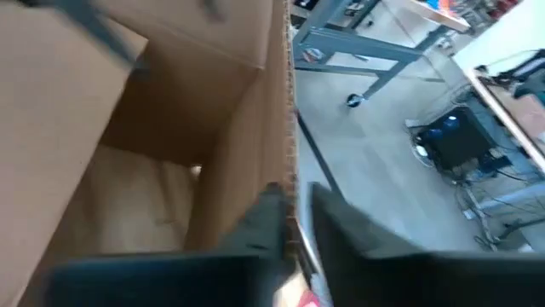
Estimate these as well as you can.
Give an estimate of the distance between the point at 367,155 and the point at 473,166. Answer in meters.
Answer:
1.31
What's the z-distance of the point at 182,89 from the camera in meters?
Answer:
0.33
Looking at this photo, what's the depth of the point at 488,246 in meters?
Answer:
2.50
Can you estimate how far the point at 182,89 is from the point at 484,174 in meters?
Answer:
3.23
